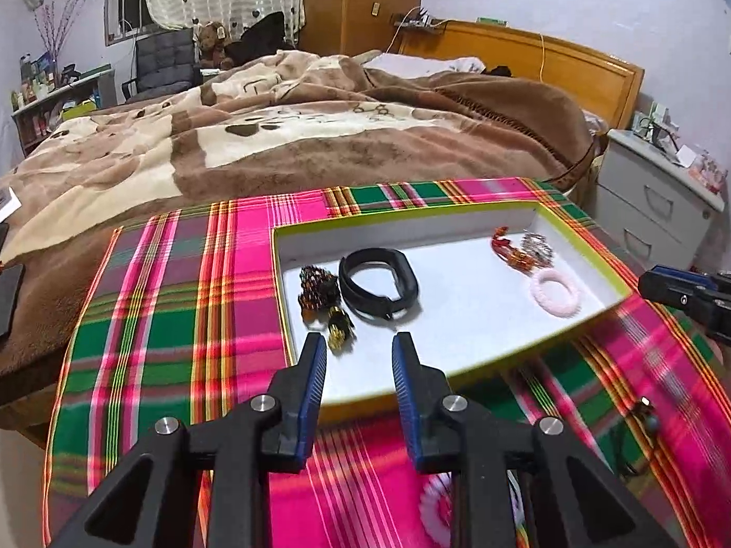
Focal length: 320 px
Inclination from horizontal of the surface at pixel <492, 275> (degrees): 0
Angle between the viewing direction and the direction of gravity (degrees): 47
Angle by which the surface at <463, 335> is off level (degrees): 1
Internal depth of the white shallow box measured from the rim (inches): 1.2
